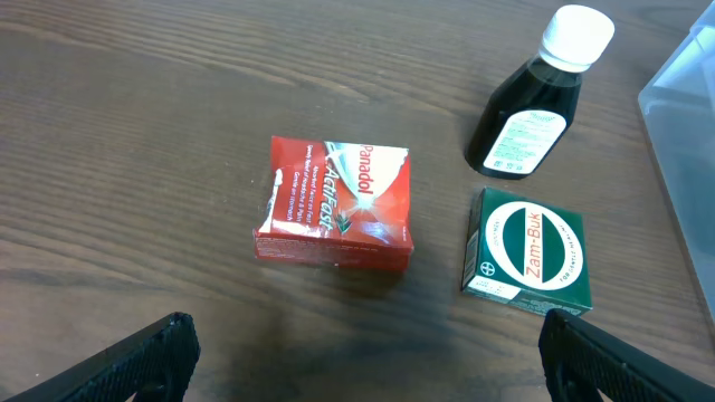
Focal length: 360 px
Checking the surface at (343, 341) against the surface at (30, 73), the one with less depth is the surface at (343, 341).
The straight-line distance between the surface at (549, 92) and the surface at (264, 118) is 7.5 inches.
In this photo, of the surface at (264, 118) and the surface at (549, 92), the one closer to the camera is the surface at (549, 92).
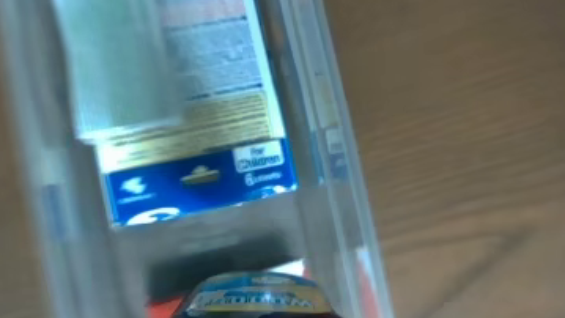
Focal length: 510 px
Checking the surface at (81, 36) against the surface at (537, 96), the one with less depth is the surface at (81, 36).
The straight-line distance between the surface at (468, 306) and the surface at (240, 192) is 6.4 inches.
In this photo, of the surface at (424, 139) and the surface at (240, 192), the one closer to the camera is the surface at (240, 192).
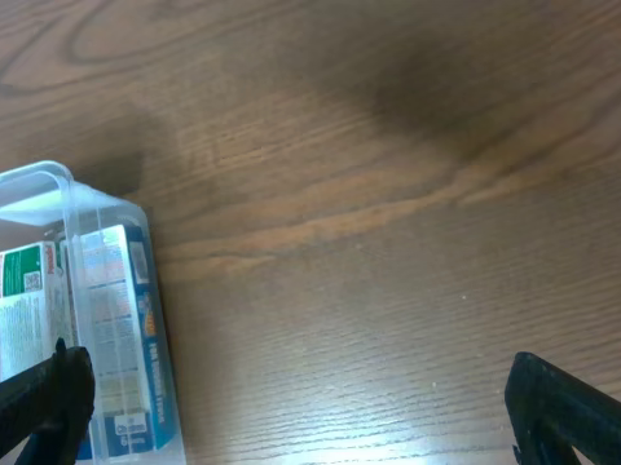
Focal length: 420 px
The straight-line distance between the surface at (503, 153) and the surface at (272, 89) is 7.1 inches.
